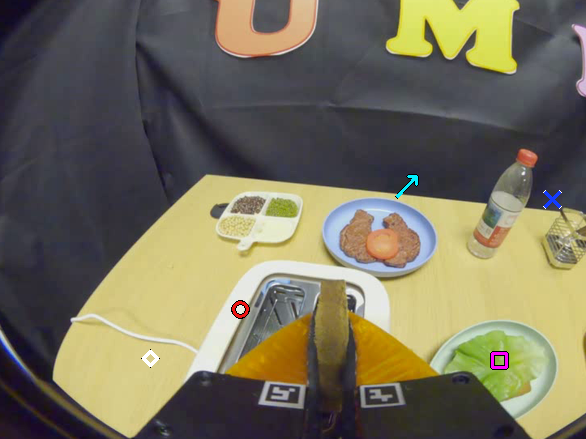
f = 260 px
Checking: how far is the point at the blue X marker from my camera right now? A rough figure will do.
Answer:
That's 54 cm.
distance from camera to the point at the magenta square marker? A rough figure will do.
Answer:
20 cm, roughly.
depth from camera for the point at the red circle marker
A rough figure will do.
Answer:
That's 18 cm.
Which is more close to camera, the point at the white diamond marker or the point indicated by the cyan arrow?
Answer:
The point at the white diamond marker, by the look of it.
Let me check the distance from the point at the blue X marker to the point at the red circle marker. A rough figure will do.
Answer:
About 98 cm apart.
